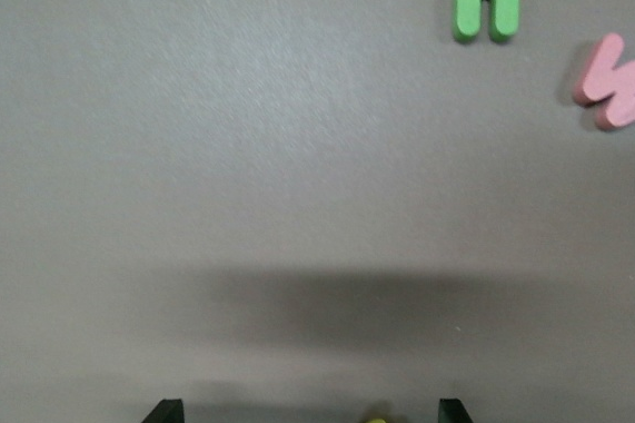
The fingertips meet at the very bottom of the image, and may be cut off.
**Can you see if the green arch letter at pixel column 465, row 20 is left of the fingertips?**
no

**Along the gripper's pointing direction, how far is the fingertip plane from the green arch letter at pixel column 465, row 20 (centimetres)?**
0.8 cm

